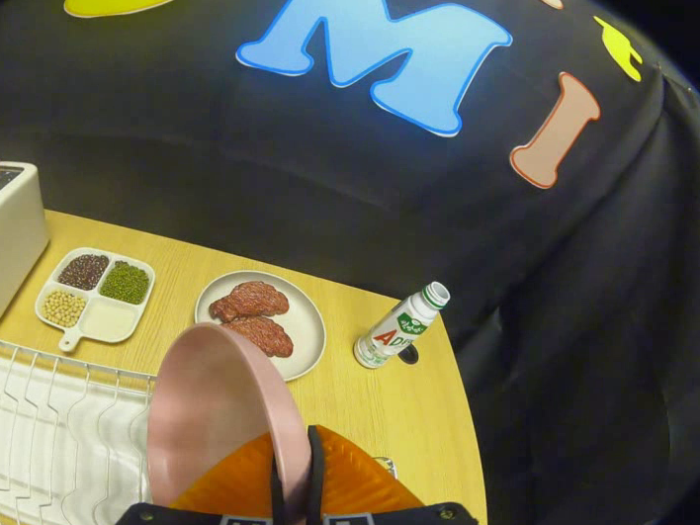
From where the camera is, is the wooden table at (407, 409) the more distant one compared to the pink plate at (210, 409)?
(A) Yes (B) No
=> A
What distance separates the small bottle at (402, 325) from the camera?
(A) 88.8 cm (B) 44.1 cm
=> B
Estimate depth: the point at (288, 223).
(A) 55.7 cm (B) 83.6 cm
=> A
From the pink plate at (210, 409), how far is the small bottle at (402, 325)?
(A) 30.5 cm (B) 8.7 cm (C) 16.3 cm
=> A
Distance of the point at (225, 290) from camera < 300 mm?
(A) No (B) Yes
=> A
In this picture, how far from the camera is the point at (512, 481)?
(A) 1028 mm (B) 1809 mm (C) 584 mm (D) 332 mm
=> C
